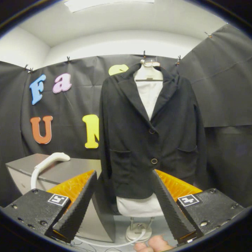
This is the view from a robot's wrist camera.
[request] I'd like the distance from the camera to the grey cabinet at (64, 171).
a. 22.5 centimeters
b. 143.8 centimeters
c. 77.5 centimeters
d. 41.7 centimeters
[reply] d
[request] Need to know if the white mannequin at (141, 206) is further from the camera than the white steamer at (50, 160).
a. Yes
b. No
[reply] b
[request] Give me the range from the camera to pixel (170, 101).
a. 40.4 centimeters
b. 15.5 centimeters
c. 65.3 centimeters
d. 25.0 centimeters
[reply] a
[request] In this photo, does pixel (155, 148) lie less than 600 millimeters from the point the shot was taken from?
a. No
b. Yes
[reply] b
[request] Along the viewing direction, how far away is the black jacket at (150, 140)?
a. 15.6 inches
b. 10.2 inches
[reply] a
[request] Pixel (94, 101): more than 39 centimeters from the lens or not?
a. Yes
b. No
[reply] a
